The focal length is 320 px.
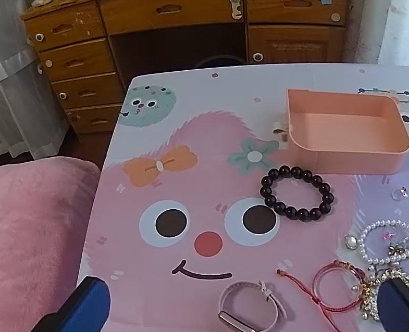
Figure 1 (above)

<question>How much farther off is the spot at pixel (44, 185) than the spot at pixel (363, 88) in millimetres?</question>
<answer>149 mm</answer>
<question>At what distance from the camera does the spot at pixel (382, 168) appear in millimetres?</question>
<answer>437 mm</answer>
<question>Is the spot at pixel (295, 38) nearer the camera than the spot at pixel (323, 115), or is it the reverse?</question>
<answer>the spot at pixel (323, 115)</answer>
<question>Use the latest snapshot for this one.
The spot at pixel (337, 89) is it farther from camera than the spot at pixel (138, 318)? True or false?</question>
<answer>true</answer>
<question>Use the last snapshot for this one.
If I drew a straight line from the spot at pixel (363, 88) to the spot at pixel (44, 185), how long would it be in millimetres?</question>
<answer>776 mm</answer>
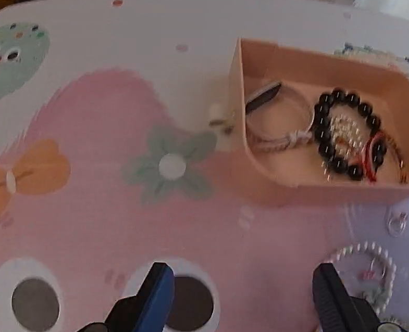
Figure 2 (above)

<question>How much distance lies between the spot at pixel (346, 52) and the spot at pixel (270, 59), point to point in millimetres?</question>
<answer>141 mm</answer>
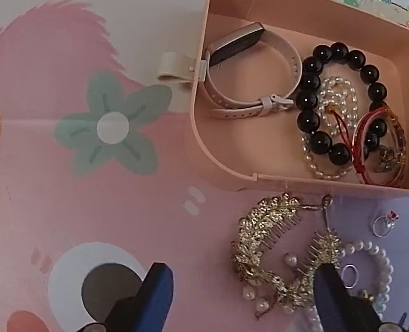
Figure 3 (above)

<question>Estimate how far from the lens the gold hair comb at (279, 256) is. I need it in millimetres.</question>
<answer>218 mm</answer>
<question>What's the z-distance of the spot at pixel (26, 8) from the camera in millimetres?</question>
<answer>231 mm</answer>
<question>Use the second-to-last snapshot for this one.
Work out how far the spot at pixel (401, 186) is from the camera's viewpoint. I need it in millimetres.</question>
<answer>230 mm</answer>
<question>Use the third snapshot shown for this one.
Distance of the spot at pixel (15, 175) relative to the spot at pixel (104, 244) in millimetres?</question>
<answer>85 mm</answer>
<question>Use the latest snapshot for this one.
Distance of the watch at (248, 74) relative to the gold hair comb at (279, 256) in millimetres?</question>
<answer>138 mm</answer>
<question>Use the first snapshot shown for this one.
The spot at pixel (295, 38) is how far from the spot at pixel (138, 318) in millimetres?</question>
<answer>1088 mm</answer>
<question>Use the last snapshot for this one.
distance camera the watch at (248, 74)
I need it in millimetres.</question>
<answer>238 mm</answer>
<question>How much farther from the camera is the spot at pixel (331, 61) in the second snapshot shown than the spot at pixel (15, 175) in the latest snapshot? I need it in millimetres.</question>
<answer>89 mm</answer>
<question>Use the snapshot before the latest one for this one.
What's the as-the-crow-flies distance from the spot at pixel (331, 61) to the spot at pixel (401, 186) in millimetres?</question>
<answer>144 mm</answer>
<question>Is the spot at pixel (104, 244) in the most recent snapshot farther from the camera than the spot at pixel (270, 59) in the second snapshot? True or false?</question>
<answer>false</answer>
